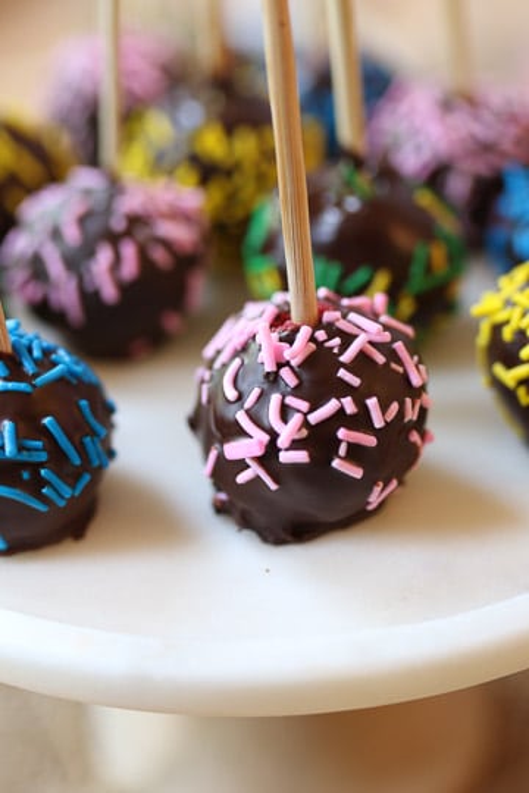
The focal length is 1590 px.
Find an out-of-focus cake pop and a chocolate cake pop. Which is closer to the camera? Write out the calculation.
Out-of-focus cake pop: at (87, 80), depth ≈ 38.5 cm
Chocolate cake pop: at (310, 416), depth ≈ 23.9 cm
Comparison: 23.9 < 38.5
Answer: chocolate cake pop
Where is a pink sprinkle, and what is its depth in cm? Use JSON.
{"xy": [266, 347], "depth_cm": 24.2}
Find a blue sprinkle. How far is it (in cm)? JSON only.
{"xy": [62, 439], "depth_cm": 24.4}
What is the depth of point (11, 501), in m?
0.242
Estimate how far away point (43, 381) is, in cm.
24.6
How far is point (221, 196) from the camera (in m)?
0.337
